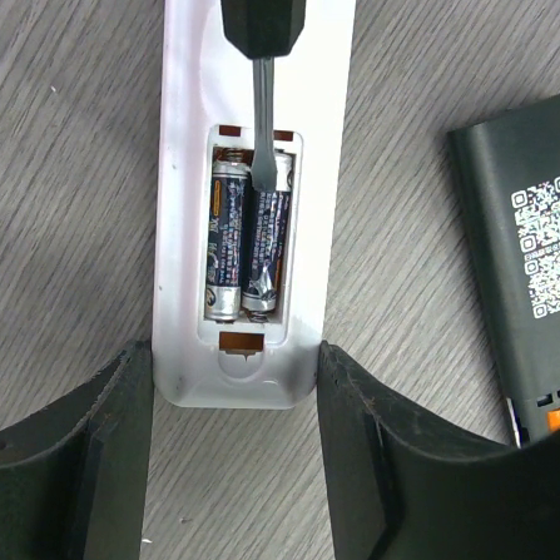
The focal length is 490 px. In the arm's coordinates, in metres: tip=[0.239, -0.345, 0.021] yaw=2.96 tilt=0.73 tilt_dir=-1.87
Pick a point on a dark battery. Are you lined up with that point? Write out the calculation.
Dark battery: pixel (269, 208)
Going straight down, the gripper lands at: (234, 347)
Gap right in the image ≈ 0.007 m
Gap up in the image ≈ 0.043 m
Image right, in the arm's axes = (cos(yaw), sin(yaw)) = (cos(2.96), sin(2.96)) = (-0.984, 0.181)
Image up, in the arm's axes = (-sin(yaw), cos(yaw)) = (-0.181, -0.984)
Move = gap right × image right + gap up × image up = 0.007 × (-0.984, 0.181) + 0.043 × (-0.181, -0.984) = (-0.015, -0.041) m
Goal = tip + move = (0.239, -0.345) + (-0.015, -0.041) = (0.224, -0.386) m
Distance to move = √((-0.015)² + (-0.041)²) = 0.044 m
Lined up (within 0.02 m)? 0.044 ≥ 0.02, so no
